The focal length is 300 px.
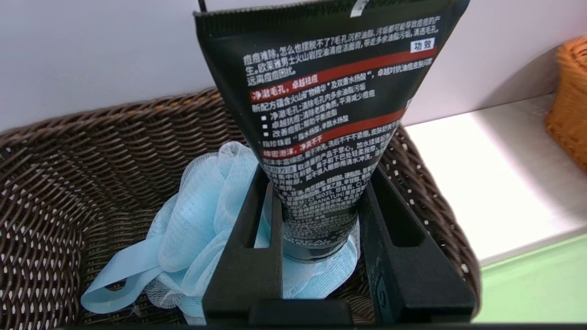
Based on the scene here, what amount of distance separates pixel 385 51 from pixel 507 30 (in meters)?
0.303

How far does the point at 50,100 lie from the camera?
20.2cm

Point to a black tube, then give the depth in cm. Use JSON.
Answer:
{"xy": [321, 92], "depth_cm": 6.4}

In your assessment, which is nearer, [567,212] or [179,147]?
[179,147]

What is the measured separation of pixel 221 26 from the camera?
5.1cm

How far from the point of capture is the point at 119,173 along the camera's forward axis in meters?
0.251

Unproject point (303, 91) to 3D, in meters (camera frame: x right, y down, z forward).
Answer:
(0.002, -0.016, 0.063)

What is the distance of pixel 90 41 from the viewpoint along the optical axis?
7.09 inches

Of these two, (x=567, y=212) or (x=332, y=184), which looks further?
(x=567, y=212)

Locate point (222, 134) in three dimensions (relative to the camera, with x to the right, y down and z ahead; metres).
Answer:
(-0.060, -0.028, 0.252)

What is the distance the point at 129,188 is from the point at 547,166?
0.431 m

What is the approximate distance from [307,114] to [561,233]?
332 millimetres

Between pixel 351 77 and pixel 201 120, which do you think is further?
pixel 201 120

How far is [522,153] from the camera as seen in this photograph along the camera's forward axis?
0.332 meters

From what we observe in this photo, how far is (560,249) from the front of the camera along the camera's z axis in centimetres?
26.6

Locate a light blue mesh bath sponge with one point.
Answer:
(193, 206)

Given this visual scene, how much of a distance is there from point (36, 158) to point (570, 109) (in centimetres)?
48.2

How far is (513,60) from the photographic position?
0.313 m

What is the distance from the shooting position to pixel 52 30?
170mm
